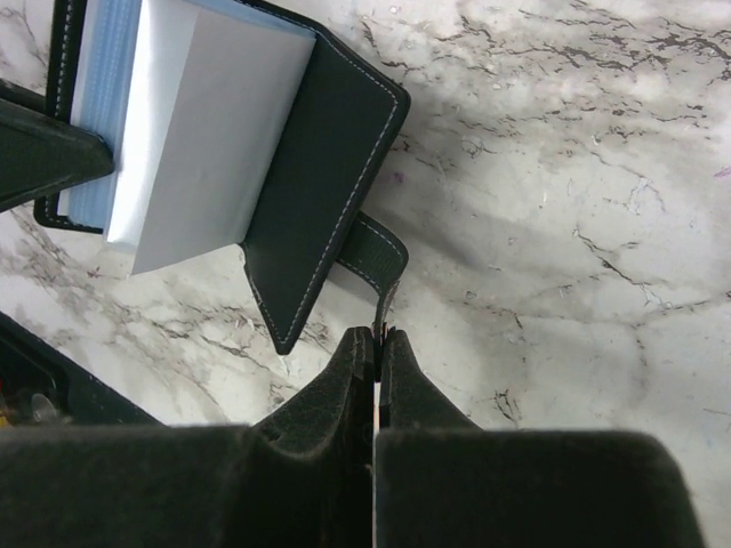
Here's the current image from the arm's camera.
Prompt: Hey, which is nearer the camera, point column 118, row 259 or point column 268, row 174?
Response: point column 268, row 174

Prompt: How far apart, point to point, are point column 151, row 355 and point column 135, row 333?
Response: about 1.7 centimetres

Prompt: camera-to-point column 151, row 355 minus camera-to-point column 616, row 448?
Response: about 27.3 centimetres

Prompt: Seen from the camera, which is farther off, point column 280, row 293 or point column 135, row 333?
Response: point column 135, row 333

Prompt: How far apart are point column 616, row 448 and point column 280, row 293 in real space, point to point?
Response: about 16.9 centimetres

